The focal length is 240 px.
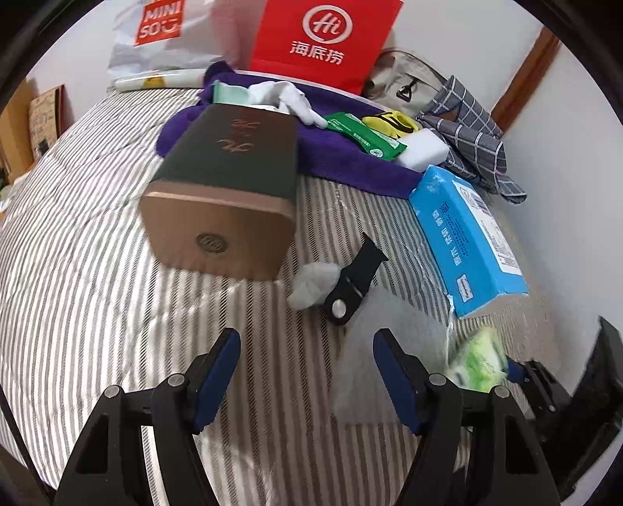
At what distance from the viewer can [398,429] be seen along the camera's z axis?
128mm

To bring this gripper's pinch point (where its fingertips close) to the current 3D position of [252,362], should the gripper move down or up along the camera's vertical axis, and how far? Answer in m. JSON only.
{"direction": "down", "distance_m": 0.018}

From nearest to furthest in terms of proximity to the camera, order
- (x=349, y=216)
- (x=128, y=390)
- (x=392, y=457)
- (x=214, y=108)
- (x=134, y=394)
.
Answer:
(x=134, y=394) < (x=128, y=390) < (x=392, y=457) < (x=214, y=108) < (x=349, y=216)

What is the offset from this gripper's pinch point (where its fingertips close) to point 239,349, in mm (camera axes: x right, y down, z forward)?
(-33, 4, -22)

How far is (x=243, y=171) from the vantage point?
0.109 m

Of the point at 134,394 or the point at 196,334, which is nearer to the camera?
the point at 134,394

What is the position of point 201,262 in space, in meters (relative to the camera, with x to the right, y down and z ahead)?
(-0.063, -0.004, 0.132)

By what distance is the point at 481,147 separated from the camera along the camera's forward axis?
286 mm

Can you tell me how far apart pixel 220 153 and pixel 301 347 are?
0.398ft

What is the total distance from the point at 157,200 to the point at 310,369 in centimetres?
12.4

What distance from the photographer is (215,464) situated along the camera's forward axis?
0.296ft

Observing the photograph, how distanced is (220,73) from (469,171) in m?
0.479

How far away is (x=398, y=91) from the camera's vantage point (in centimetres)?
36.7

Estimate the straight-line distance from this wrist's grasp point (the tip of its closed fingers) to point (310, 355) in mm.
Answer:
20

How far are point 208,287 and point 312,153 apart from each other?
0.493 feet

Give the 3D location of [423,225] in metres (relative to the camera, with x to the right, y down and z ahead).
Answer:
(0.127, -0.049, 0.238)

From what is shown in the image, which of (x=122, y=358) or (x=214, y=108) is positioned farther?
(x=214, y=108)

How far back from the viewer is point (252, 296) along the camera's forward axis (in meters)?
0.147

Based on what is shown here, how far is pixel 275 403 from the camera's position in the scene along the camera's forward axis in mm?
119

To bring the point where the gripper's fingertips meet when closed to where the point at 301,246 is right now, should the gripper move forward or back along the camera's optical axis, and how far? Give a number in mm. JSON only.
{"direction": "forward", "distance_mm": 48}

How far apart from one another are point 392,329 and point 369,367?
3.7cm

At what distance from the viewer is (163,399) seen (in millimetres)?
59

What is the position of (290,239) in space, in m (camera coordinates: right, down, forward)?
(-0.009, -0.016, 0.122)

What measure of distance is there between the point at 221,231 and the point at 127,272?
0.264 feet

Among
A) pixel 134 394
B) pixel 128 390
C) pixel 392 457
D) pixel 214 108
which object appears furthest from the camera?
pixel 214 108

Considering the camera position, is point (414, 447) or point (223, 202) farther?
point (414, 447)

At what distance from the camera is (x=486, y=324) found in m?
0.206
